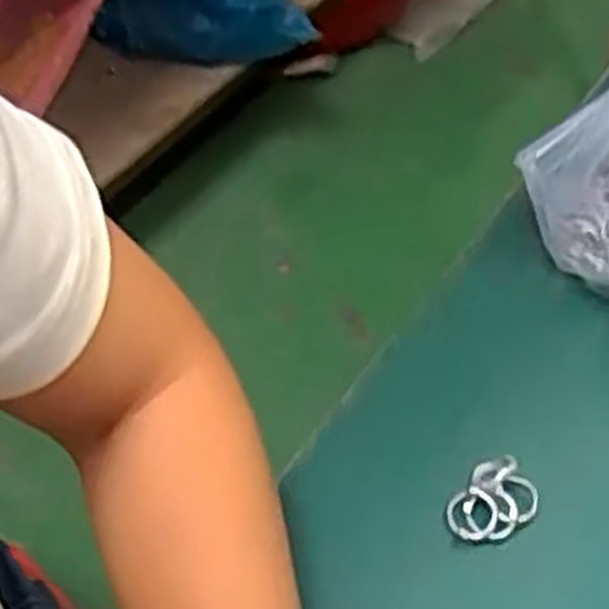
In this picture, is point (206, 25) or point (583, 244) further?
point (206, 25)

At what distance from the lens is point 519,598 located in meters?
0.400

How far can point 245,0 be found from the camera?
119.4 centimetres

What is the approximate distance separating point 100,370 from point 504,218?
0.236m

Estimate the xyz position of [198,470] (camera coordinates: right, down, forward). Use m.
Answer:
(-0.037, 0.058, 0.342)

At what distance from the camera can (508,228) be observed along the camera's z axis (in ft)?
1.629

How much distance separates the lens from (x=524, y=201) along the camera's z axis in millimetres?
492

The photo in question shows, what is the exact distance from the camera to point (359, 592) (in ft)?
1.304

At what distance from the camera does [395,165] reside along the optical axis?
1352mm

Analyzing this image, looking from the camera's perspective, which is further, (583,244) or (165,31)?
(165,31)

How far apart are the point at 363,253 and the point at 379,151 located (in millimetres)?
181

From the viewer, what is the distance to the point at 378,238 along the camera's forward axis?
1290 millimetres

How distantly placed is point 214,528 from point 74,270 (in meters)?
0.101

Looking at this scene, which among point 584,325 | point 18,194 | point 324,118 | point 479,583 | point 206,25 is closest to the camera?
point 18,194

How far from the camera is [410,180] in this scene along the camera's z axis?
133.1cm

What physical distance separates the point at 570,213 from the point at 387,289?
0.776 m

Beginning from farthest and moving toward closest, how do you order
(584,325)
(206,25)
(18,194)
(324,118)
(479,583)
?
(324,118), (206,25), (584,325), (479,583), (18,194)

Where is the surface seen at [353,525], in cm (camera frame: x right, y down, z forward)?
(2.0, 9.3, 41.4)

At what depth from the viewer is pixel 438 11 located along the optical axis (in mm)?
1698

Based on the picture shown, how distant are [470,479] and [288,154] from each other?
1056 millimetres

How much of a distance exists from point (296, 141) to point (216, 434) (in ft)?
3.709

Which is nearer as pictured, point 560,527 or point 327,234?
point 560,527

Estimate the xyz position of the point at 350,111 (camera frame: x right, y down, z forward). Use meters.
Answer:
(0.068, -0.285, 1.460)
